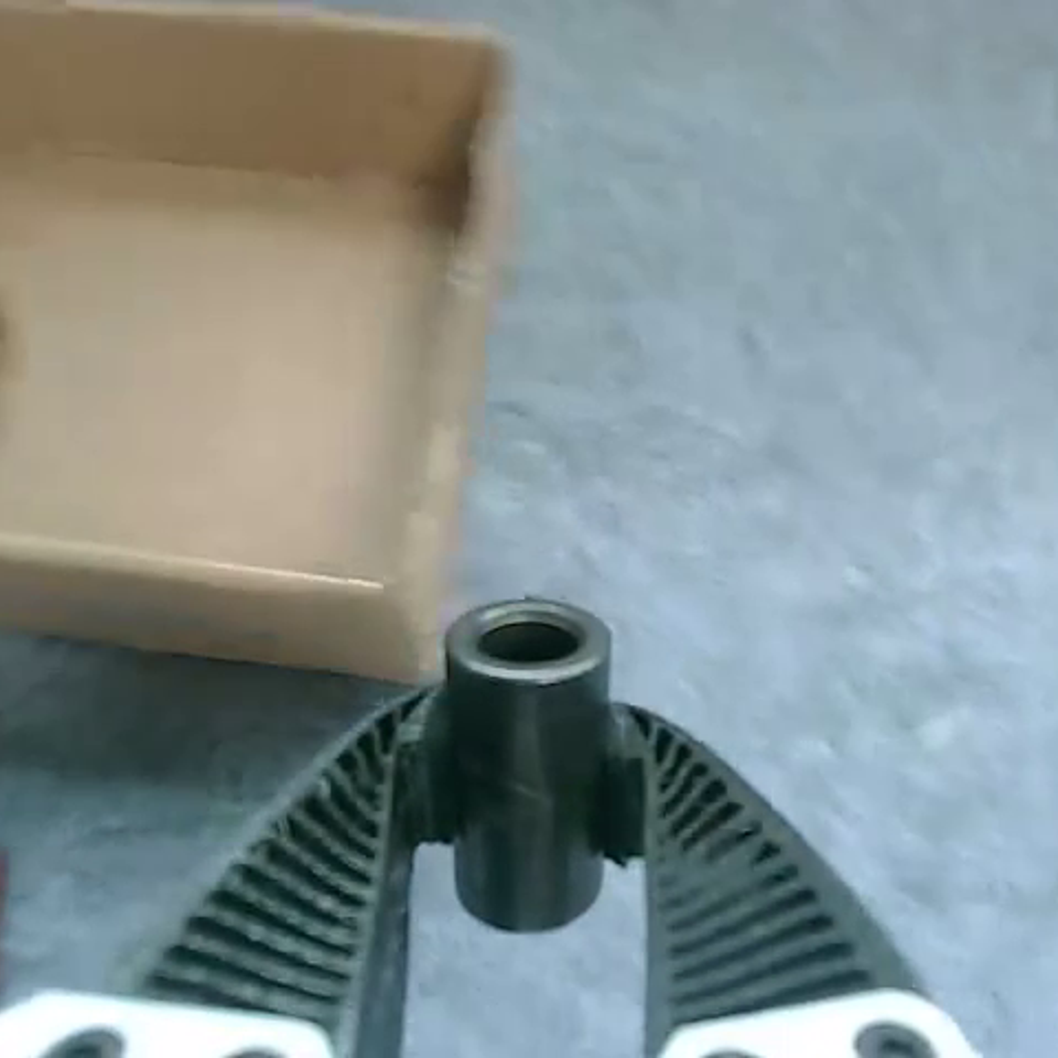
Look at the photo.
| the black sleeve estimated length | 4 cm |
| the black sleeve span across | 2 cm |
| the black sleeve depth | 11 cm |
